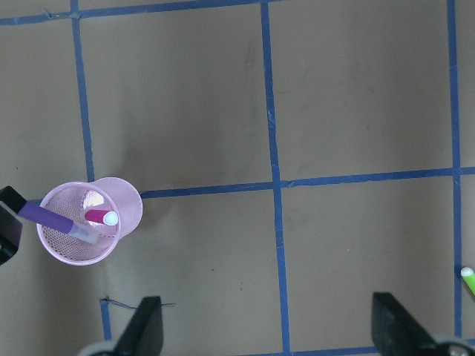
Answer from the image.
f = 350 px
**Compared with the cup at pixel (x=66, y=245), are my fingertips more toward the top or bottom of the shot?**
Bottom

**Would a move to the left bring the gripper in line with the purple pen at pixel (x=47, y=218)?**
Yep

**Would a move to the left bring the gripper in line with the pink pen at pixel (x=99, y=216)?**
Yep

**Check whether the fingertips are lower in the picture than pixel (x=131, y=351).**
Nope

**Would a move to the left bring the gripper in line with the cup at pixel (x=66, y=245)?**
Yep

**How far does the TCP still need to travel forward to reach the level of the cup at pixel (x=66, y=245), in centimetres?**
22.5 centimetres

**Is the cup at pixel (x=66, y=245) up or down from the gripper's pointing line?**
Down

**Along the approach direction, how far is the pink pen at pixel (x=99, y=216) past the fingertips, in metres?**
0.218 metres

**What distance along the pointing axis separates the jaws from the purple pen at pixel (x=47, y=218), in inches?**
6.8 inches

